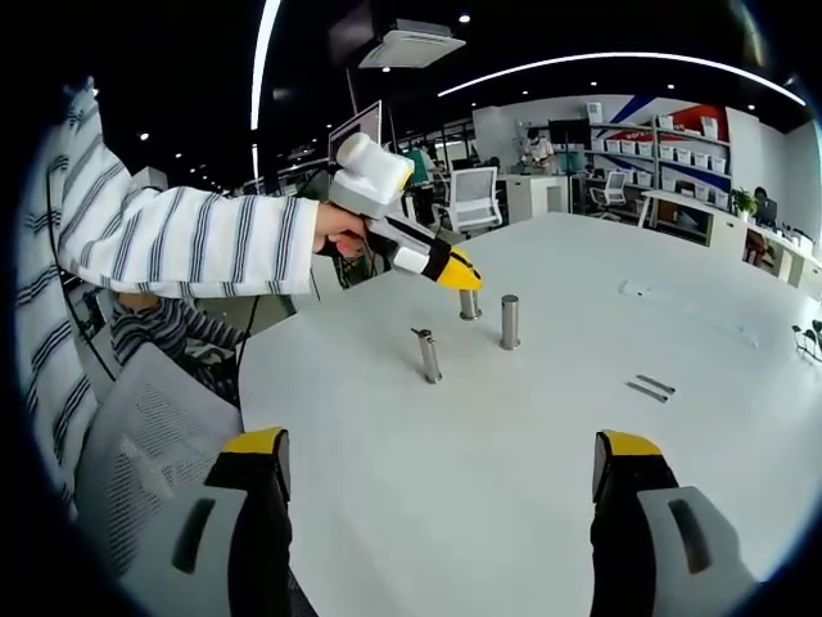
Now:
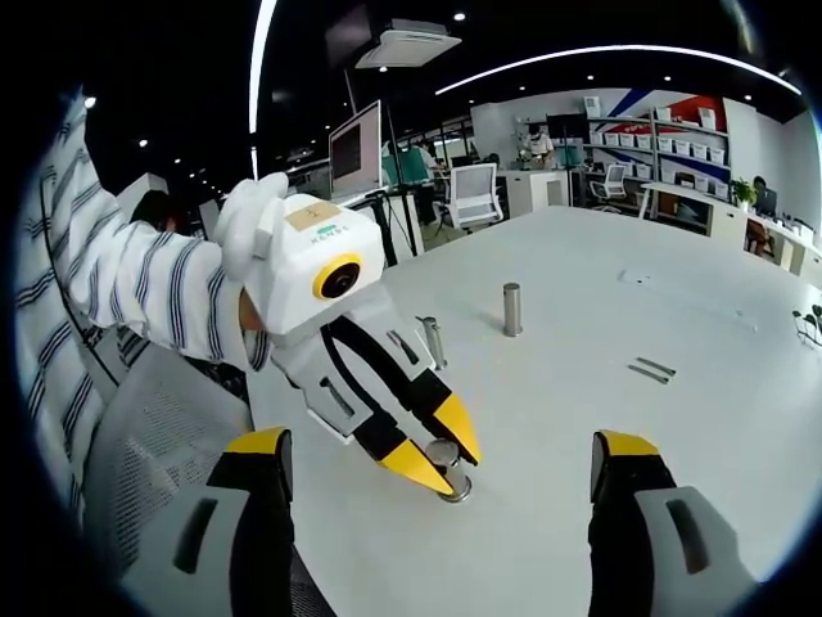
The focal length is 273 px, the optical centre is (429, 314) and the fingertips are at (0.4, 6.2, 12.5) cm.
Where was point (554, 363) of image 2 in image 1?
[551, 378]
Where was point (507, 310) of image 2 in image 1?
[505, 322]
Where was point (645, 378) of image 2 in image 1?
[643, 396]
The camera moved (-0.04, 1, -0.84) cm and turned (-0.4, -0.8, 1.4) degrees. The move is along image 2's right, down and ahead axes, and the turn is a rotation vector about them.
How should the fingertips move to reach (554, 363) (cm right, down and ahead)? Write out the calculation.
Same point in image 1: (551, 378)
Lens distortion: too large to triangulate
Depth by eye ≈ 27.2 cm
Right of the camera ≈ 13.6 cm
Down from the camera ≈ 5.3 cm
From the fingertips = (right, down, depth) − fingertips = (13.6, 5.3, 27.2) − (0.4, 6.2, 12.5) = (13.2, -0.9, 14.7) cm
Between the fingers? no
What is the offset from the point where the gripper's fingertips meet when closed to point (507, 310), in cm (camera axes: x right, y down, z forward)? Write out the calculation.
Same point in image 1: (505, 322)
Lens distortion: small
Corrected for the turn = (505, 322) rotated by (0.4, 0.8, -1.4) degrees = (509, 318)
Parallax in y = 318 − 310 = 8 px, too small to triangulate
Depth by eye ≈ 31.3 cm
Right of the camera ≈ 9.3 cm
Down from the camera ≈ -0.5 cm
From the fingertips = (right, down, depth) − fingertips = (9.3, -0.5, 31.3) − (0.4, 6.2, 12.5) = (8.9, -6.7, 18.8) cm
Between the fingers? no
